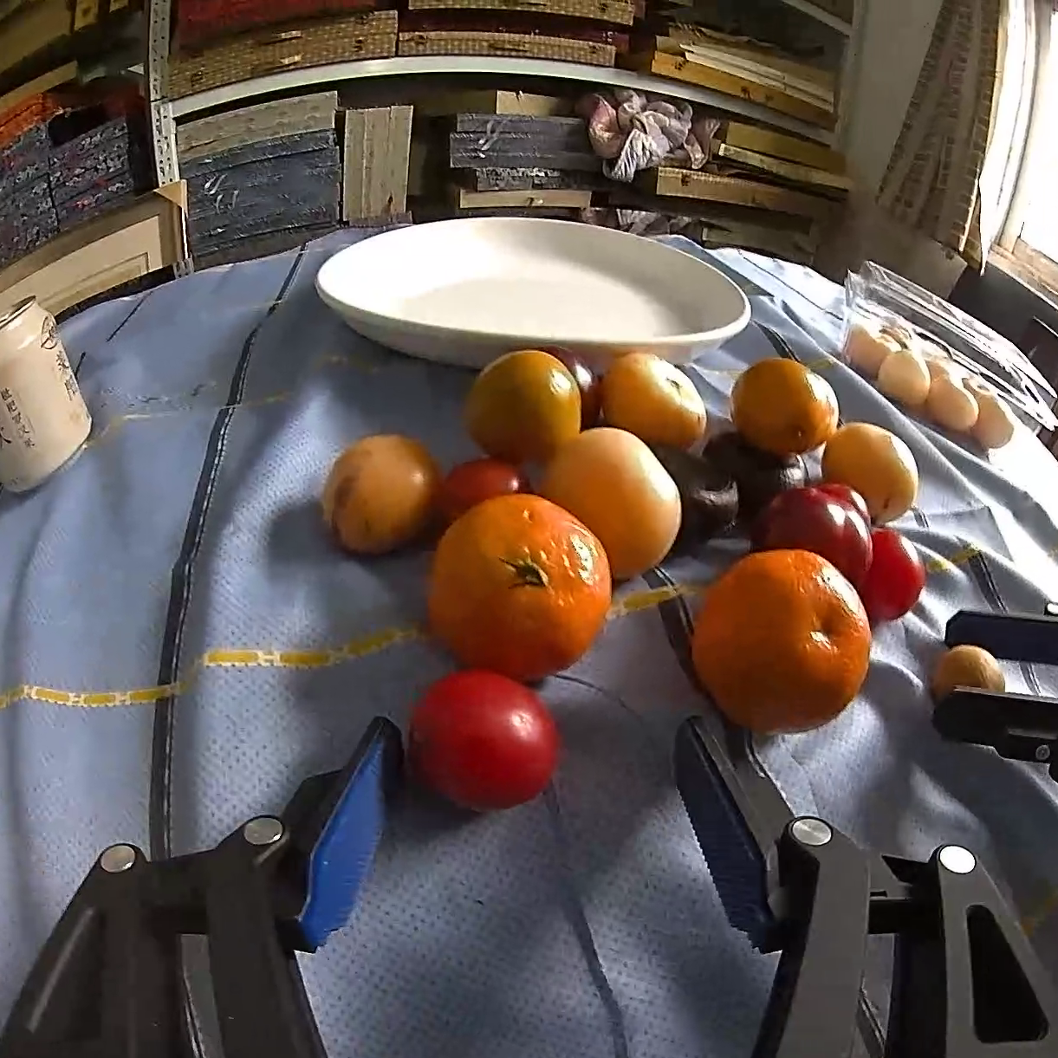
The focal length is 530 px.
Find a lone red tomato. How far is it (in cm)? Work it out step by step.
Position in the image: (484, 736)
Edge pixels: (413, 710), (553, 774)
Span in pixels = √((553 − 413)² + (774 − 710)²) = 154 px
Actual span ≈ 3.3 cm
Distance = focal length × actual span ÷ span in pixels = 530 × 3.3 ÷ 154 = 11.4 cm
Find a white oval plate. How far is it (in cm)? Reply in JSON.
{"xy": [451, 347], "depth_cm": 20.7}
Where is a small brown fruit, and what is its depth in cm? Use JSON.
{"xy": [968, 671], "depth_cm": 12.9}
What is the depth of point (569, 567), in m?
0.12
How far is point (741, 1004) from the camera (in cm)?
8.9
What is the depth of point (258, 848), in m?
0.07
